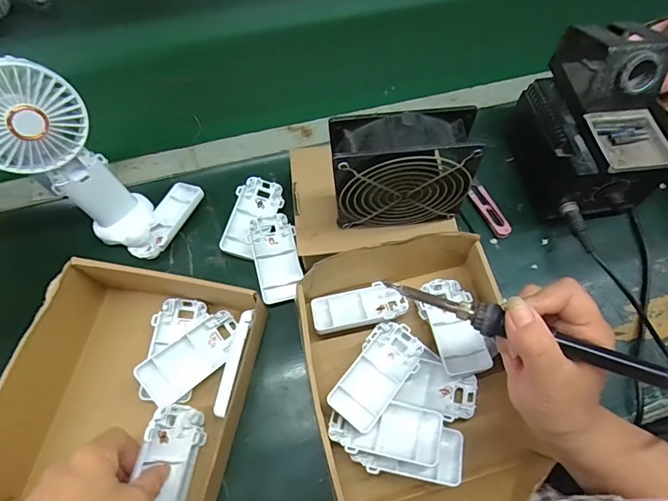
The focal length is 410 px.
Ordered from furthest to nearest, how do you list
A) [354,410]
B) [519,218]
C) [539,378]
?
[519,218]
[354,410]
[539,378]

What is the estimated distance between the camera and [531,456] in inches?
14.51

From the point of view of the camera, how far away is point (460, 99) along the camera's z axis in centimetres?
55.1

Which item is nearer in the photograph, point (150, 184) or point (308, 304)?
point (308, 304)

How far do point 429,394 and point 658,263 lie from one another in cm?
30.9

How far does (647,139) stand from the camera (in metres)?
0.388

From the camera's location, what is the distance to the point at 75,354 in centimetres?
40.9

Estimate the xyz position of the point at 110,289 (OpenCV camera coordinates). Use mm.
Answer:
(-229, 40, 441)

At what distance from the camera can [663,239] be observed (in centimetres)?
44.9

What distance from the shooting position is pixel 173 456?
1.165 ft

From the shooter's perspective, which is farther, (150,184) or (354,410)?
(150,184)

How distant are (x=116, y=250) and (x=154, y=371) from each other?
0.152 metres

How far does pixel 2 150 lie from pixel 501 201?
1.616 feet

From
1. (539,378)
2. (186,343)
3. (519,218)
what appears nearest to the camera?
(539,378)

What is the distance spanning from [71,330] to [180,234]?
137 mm

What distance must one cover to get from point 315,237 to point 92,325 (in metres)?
0.237

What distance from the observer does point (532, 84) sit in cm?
45.5

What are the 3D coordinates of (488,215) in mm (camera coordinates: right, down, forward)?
(180, -41, 468)

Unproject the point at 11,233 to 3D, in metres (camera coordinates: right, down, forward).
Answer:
(-0.352, -0.019, 0.475)

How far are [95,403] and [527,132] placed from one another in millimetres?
542

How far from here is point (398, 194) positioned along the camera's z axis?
35.5 centimetres

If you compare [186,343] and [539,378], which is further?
[186,343]

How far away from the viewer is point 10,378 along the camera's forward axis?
1.158 ft
